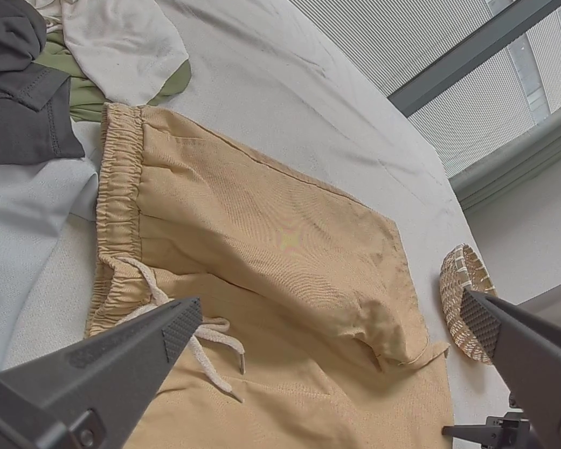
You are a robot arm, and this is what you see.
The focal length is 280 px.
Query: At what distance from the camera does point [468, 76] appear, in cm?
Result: 104.3 centimetres
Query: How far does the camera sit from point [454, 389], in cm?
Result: 39.9 centimetres
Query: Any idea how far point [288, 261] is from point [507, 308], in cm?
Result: 17.1 centimetres
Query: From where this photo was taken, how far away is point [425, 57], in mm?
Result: 1092 millimetres
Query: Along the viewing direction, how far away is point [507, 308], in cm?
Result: 6.8 centimetres
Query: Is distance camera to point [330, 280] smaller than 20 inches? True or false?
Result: true
